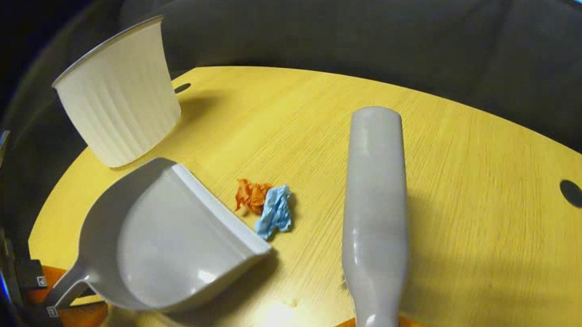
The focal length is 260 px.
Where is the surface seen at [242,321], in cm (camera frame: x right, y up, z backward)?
(-4.9, -13.9, -17.9)

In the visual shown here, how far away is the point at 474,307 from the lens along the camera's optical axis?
0.141m

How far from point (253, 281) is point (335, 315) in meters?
0.079

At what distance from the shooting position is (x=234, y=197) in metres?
0.278

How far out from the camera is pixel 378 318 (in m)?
0.079

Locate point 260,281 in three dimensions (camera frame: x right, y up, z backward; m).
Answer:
(-0.031, -0.109, -0.204)

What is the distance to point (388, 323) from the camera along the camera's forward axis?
7.7 centimetres

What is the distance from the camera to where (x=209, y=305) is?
0.642 ft

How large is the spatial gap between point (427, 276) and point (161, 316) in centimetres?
25.8

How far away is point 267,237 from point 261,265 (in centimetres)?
3.1

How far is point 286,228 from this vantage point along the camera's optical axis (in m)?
0.234

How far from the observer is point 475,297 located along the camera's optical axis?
0.147 metres

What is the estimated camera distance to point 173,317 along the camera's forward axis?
0.633 ft

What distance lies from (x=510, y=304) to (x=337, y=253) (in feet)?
0.544
